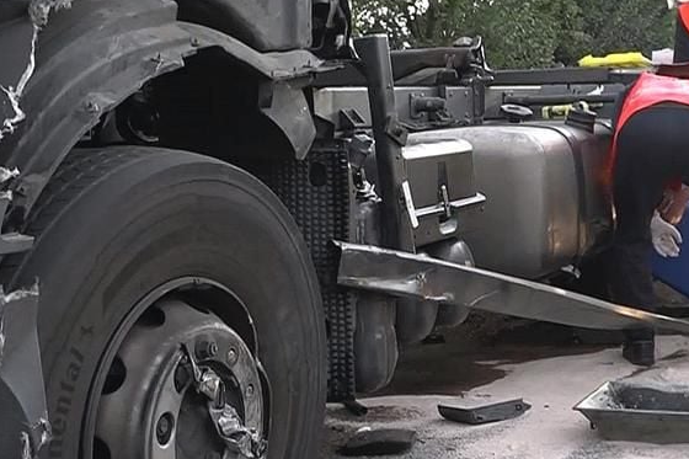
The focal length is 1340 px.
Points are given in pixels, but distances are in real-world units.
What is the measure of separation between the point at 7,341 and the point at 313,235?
58.2 inches

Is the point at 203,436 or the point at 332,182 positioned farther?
the point at 332,182

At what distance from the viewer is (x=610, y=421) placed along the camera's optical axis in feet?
14.5

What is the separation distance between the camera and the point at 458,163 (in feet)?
14.8

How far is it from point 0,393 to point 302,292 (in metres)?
1.06

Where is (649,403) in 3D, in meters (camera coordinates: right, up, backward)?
(1.06, -0.60, -4.66)

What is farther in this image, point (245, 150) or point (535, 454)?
point (535, 454)

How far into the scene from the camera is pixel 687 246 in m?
6.07

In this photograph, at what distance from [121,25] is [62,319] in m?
0.62

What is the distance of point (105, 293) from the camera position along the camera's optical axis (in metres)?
2.54

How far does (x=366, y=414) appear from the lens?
4.99m

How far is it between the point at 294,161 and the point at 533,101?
10.3 feet

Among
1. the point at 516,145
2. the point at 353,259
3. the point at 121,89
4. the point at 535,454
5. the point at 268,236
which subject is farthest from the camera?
the point at 516,145

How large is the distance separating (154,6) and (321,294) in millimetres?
1021

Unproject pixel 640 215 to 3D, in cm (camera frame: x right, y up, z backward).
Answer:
(129, 6, -585)

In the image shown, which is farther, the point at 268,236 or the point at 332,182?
the point at 332,182

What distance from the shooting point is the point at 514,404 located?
497 centimetres

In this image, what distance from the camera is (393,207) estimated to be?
397cm

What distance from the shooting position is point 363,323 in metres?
3.72

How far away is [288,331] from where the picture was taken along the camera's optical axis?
3.11 meters

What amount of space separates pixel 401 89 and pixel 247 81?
101 inches

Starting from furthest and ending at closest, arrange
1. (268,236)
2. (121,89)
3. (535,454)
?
(535,454), (268,236), (121,89)

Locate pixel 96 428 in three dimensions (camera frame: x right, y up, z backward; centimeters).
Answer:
(-47, -38, -257)
